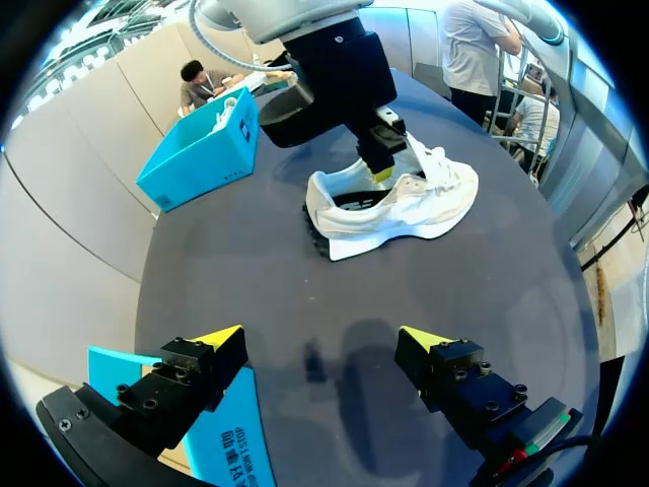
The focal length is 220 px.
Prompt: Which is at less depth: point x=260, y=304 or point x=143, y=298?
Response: Point x=260, y=304, I think.

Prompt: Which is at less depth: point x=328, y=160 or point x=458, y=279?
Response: Point x=458, y=279, I think.

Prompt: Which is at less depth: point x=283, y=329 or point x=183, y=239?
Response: Point x=283, y=329, I think.

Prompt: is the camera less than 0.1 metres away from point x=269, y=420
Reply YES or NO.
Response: NO

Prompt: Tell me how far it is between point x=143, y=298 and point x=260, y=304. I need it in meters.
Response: Best guess: 0.335 metres.

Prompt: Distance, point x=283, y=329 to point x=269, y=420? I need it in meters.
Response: About 0.138 metres, straight-line.

